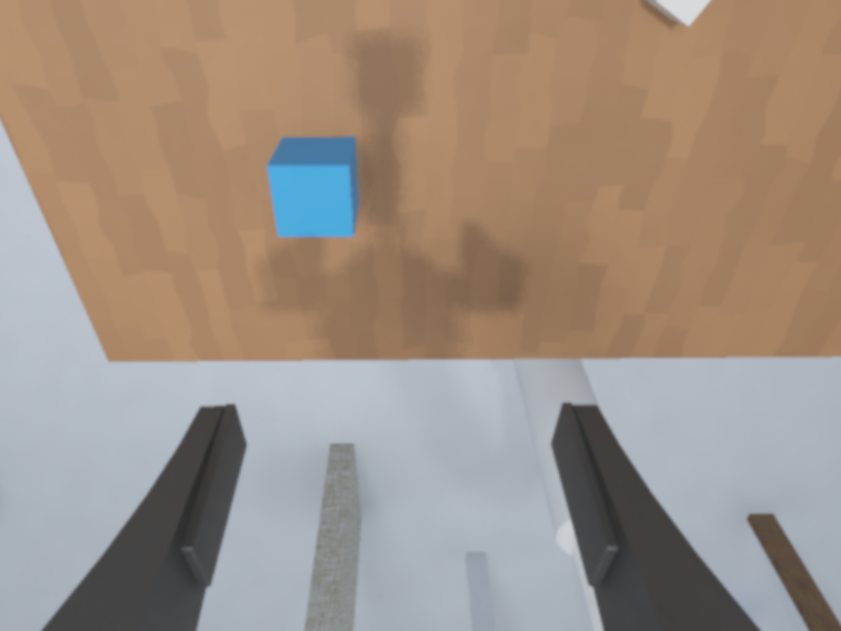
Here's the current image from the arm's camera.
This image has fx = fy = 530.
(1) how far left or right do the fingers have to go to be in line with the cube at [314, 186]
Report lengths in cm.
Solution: 4.6 centimeters to the left
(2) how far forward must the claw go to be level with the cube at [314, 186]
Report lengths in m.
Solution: 0.185 meters
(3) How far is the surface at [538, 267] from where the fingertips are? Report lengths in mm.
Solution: 274 millimeters
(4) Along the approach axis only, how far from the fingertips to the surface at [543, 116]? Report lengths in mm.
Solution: 230 millimeters
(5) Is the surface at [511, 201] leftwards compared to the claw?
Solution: no
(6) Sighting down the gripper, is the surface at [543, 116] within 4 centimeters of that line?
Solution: no
